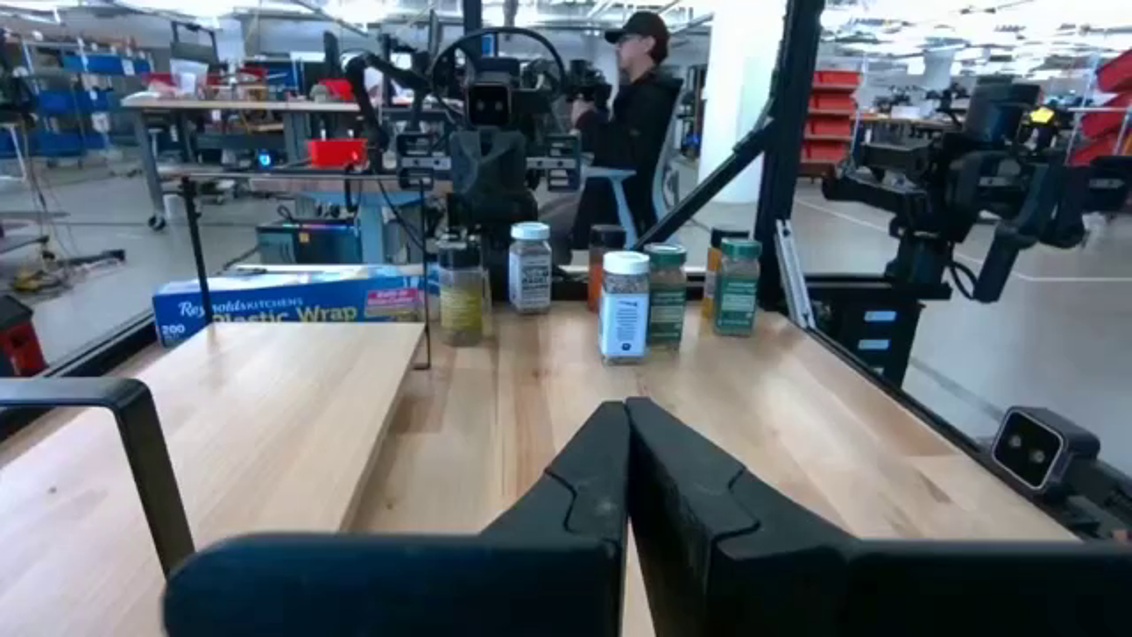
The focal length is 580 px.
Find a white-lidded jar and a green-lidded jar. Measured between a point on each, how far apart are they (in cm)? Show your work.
White-lidded jar: at (623, 319), depth ~ 56.5 cm
Green-lidded jar: at (665, 255), depth ~ 59.4 cm
Difference across the image ~ 8.1 cm
Depth difference = 59.4 - 56.5 = 2.9 cm
Distance = sqrt(difference across the image**2 + depth difference**2) = sqrt(8.1**2 + 2.9**2) = 8.6 cm
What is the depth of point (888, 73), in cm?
388.9
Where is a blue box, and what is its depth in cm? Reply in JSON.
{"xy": [273, 292], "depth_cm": 60.8}
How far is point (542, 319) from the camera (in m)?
0.696
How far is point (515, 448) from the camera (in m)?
0.434
